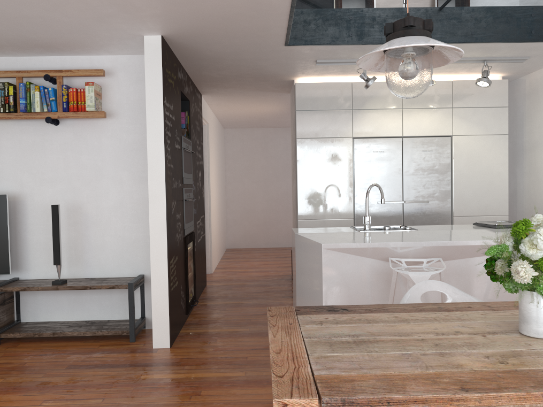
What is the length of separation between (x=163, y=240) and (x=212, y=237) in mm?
3354

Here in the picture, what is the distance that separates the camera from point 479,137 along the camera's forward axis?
535cm

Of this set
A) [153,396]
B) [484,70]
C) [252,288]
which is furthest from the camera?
[252,288]

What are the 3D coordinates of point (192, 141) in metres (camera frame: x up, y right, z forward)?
(0.69, -0.88, 5.27)

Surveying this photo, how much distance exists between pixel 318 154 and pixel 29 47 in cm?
299

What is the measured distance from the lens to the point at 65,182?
14.2 feet

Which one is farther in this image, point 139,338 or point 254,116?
point 254,116

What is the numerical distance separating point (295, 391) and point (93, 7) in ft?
9.44

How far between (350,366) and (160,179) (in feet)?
8.78

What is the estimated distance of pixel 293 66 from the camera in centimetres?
480

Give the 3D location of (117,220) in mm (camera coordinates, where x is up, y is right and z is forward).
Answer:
(-157, -1410, 4340)

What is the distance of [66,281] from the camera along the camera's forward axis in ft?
13.6

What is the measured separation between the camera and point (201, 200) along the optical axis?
600 cm

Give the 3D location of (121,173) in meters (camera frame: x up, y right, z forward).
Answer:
(0.27, -1.37, 4.33)

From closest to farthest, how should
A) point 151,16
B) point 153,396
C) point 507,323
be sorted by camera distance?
point 507,323 < point 153,396 < point 151,16

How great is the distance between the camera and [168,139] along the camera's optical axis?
3913 millimetres

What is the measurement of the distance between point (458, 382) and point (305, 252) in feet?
7.87

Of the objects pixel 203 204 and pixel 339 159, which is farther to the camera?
pixel 203 204

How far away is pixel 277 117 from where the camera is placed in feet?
27.5

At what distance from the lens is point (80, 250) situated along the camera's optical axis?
14.3 feet

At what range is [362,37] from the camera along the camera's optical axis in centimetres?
407

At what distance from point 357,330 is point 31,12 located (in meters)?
2.98

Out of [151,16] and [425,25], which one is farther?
[151,16]
